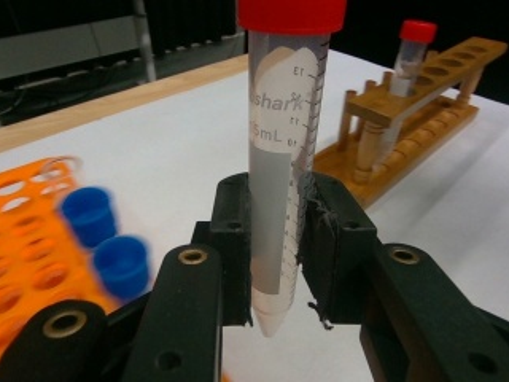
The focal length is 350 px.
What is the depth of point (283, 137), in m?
0.068
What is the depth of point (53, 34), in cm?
144.4
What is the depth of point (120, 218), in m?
0.270
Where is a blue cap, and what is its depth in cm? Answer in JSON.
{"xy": [120, 258], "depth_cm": 9.8}
